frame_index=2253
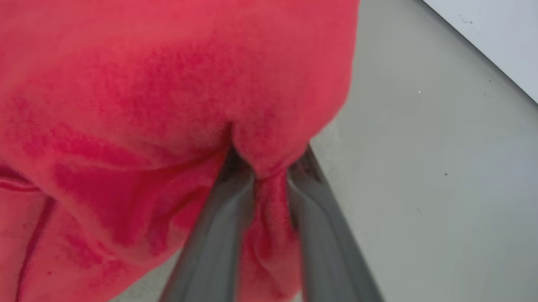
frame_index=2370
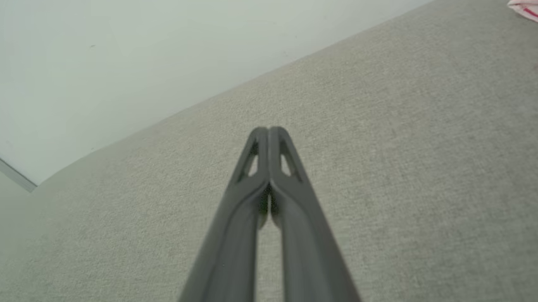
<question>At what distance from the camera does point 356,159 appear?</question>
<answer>The camera is 24.2 centimeters from point 356,159.</answer>
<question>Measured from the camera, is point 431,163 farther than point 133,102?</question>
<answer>No</answer>
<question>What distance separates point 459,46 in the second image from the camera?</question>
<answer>That's 27.6 centimeters.</answer>
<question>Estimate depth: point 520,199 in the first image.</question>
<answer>I'd say 60.5 centimeters.</answer>
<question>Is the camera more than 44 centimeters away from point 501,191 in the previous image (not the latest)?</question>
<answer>Yes</answer>
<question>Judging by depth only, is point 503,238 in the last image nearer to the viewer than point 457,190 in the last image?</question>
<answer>Yes</answer>
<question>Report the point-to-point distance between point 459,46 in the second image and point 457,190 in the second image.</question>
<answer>approx 15.9 centimeters</answer>
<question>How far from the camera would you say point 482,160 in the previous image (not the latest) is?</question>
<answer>Roughly 58.6 centimeters.</answer>
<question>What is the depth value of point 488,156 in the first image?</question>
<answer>Somewhere near 59.0 centimeters.</answer>
